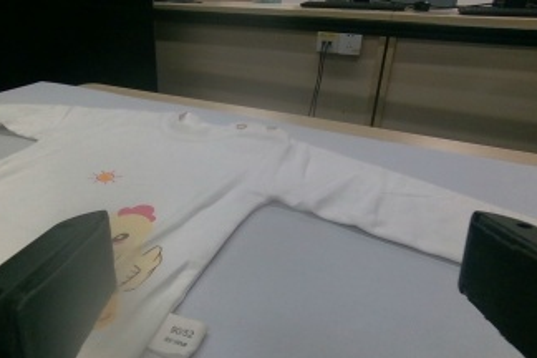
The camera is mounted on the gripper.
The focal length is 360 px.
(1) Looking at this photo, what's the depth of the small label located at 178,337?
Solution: 18.1 cm
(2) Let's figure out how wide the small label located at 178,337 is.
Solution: 2.2 cm
